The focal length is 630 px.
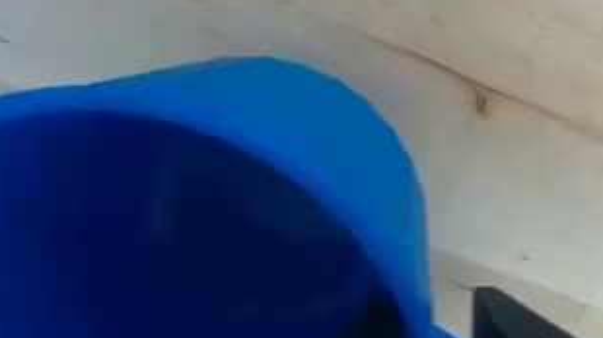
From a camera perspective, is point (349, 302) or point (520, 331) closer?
point (520, 331)

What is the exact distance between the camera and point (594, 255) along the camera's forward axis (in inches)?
6.47

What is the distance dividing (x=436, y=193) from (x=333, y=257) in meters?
0.034

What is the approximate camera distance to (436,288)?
0.176 metres

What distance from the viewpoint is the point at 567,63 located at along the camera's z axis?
0.154 m

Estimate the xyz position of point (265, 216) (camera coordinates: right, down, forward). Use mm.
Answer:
(-9, 14, 181)

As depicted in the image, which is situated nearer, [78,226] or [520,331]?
[520,331]

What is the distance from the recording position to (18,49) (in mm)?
183

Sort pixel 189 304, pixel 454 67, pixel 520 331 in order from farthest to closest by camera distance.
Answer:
pixel 189 304 → pixel 454 67 → pixel 520 331

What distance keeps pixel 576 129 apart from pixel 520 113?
0.015 metres

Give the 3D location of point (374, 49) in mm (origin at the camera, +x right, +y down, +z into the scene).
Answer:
(19, -30, 163)

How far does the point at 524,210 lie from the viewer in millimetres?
165

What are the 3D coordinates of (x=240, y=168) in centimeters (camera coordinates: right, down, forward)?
(-1.6, 0.0, 17.9)

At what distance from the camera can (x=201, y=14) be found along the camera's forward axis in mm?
170

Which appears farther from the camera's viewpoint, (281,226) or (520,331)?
(281,226)

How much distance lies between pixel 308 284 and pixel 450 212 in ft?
0.151

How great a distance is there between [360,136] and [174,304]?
73 millimetres

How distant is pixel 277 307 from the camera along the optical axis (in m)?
0.186

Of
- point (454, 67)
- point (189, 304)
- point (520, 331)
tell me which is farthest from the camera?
point (189, 304)

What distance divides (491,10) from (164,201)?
103mm

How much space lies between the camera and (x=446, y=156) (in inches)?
6.54

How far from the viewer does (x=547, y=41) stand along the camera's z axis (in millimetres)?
154
